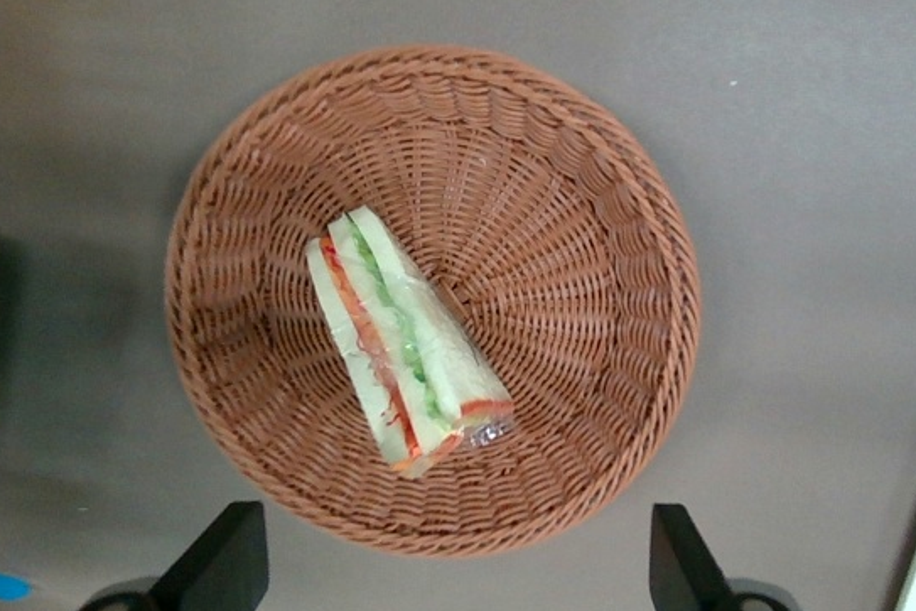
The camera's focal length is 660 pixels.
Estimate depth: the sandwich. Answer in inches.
12.7

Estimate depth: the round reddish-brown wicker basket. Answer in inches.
15.1

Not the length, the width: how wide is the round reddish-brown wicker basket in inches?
11.5

